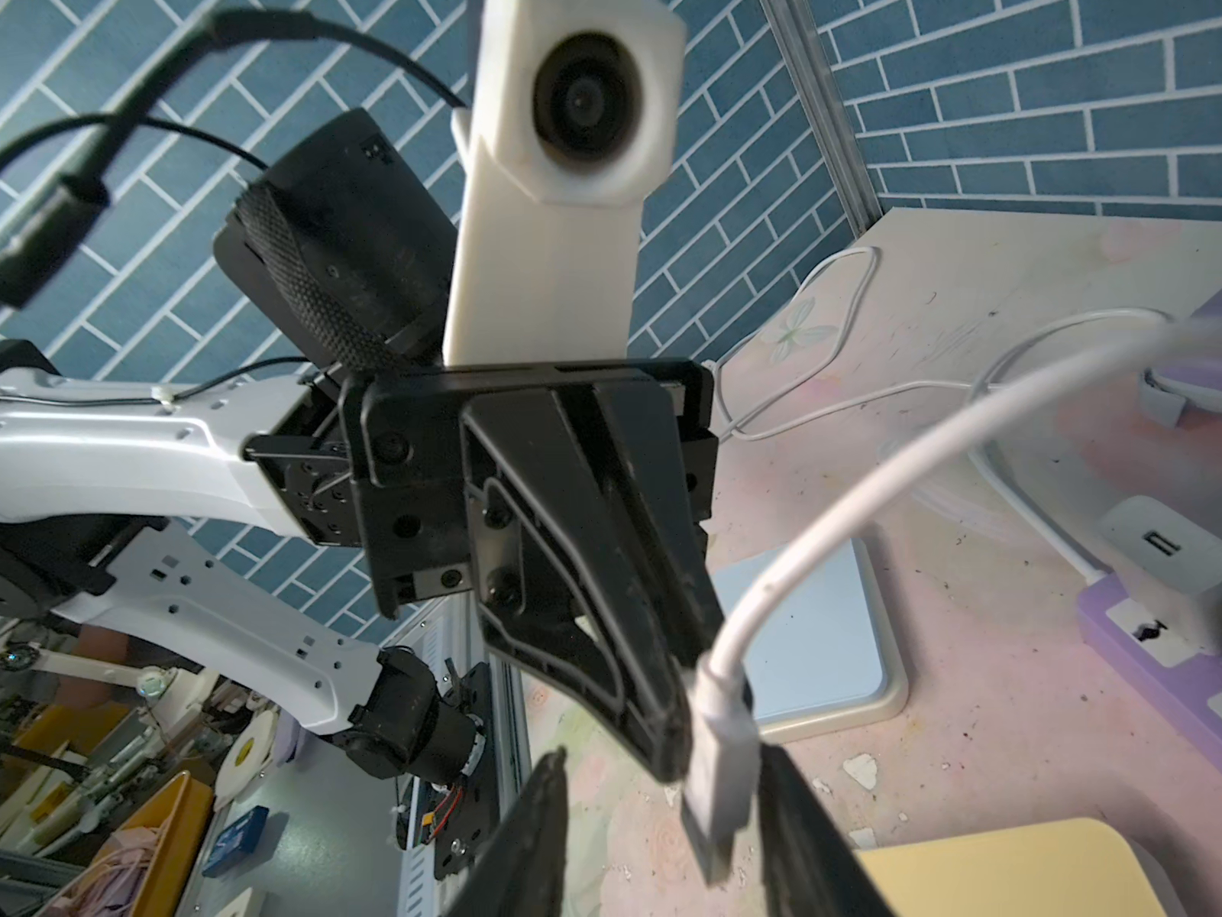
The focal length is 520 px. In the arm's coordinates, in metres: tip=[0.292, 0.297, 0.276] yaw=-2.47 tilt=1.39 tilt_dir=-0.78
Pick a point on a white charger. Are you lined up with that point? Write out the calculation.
White charger: at (1179, 568)
Spot straight below the gripper: (652, 770)
Error right in the image ≈ 0.147 m
Error up in the image ≈ 0.102 m
Image right, in the arm's axes = (cos(yaw), sin(yaw)) = (cos(-2.47), sin(-2.47)) = (-0.783, -0.622)
Image up, in the arm's axes = (-sin(yaw), cos(yaw)) = (0.622, -0.783)
Move = error right × image right + error up × image up = 0.147 × (-0.783, -0.622) + 0.102 × (0.622, -0.783) = (-0.052, -0.171) m
Target = tip + move = (0.292, 0.297) + (-0.052, -0.171) = (0.240, 0.126) m
Length of the move = √((-0.052)² + (-0.171)²) = 0.179 m
Lined up (within 0.02 m)? 0.179 ≥ 0.02, so no
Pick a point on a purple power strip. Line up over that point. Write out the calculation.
Purple power strip: at (1220, 740)
Spot straight below the gripper: (652, 770)
Error right in the image ≈ 0.136 m
Error up in the image ≈ 0.063 m
Image right, in the arm's axes = (cos(yaw), sin(yaw)) = (cos(-2.47), sin(-2.47)) = (-0.783, -0.622)
Image up, in the arm's axes = (-sin(yaw), cos(yaw)) = (0.622, -0.783)
Move = error right × image right + error up × image up = 0.136 × (-0.783, -0.622) + 0.063 × (0.622, -0.783) = (-0.067, -0.134) m
Target = tip + move = (0.292, 0.297) + (-0.067, -0.134) = (0.225, 0.163) m
Length of the move = √((-0.067)² + (-0.134)²) = 0.150 m
Lined up already (within 0.02 m)? 0.150 ≥ 0.02, so no
